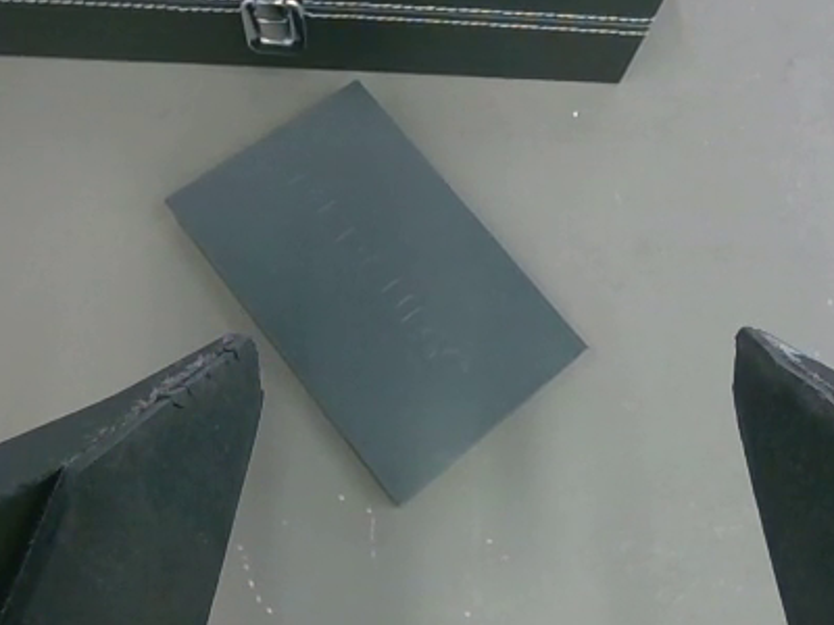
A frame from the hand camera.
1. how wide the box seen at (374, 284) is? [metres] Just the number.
0.101
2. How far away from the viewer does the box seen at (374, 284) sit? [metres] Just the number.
0.344
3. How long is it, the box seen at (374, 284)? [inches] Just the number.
6.3
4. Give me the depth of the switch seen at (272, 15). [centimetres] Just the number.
34.6
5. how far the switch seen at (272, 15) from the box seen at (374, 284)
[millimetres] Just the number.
123
